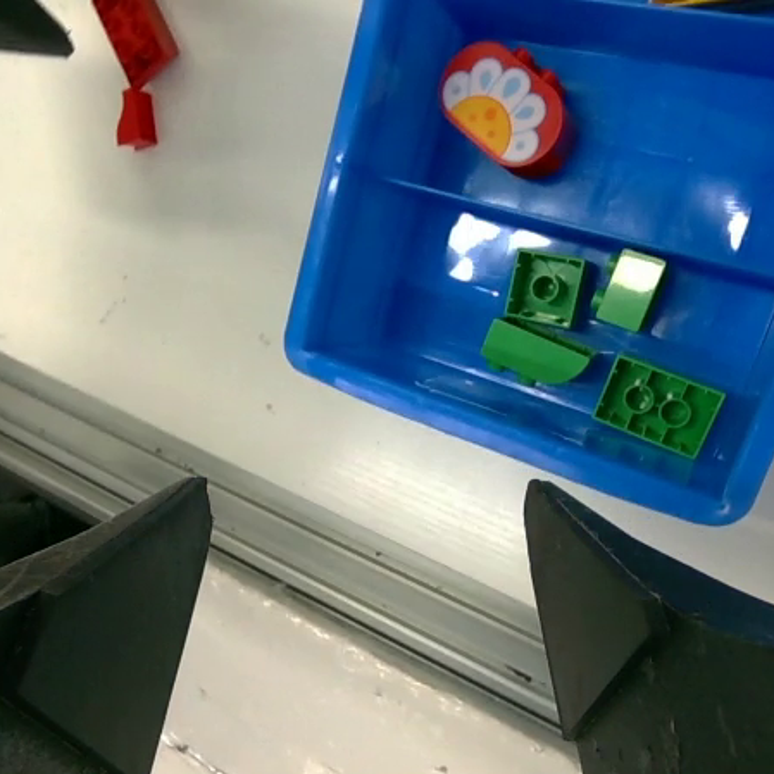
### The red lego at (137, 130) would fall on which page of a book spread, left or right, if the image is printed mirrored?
right

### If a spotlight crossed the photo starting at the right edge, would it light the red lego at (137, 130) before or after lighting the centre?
after

